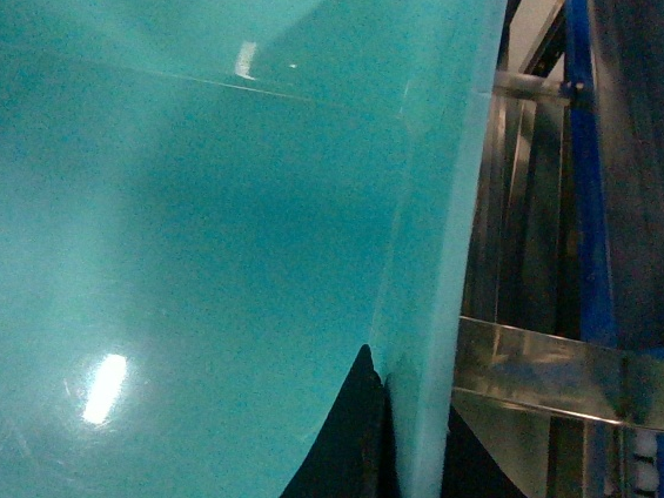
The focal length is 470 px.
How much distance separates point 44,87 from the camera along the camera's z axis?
0.205m

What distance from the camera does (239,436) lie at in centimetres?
15.9

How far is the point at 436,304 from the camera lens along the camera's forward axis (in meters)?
0.073

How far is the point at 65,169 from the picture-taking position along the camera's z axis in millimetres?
193

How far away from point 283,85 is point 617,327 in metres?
0.216

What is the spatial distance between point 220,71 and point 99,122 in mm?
55

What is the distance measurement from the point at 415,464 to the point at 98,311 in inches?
5.70

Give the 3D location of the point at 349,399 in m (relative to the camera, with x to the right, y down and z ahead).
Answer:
(0.003, 0.025, 0.079)

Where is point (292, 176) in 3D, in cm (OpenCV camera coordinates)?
(-1.6, -2.8, 18.5)

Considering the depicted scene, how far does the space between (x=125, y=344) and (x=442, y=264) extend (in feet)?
0.446

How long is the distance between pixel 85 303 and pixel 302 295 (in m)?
0.081

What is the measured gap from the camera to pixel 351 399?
0.079 m

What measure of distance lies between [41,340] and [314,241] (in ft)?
0.345

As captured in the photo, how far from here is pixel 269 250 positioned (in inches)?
6.97

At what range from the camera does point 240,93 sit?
0.656ft

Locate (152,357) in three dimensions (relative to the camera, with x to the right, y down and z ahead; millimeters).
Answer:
(-63, 38, 166)

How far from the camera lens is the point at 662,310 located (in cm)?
23.3

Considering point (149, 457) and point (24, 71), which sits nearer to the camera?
point (149, 457)

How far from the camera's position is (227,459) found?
158mm

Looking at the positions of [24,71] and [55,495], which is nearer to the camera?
[55,495]
